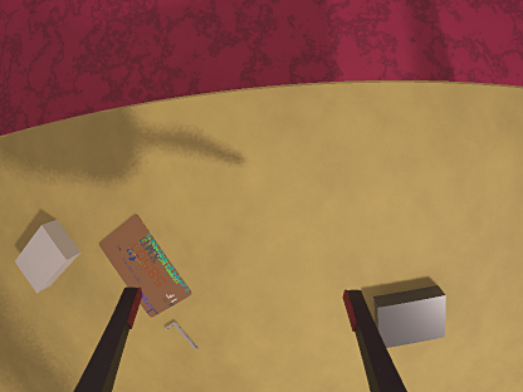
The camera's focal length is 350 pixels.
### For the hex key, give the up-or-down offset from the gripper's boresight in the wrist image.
0.14 m down

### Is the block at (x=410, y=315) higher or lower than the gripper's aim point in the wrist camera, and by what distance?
0.08 m down

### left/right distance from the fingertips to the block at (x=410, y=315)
0.13 m right

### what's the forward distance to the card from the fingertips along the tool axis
0.12 m

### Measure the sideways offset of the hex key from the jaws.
0.06 m left

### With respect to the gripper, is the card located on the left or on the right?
left

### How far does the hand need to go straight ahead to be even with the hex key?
0.09 m

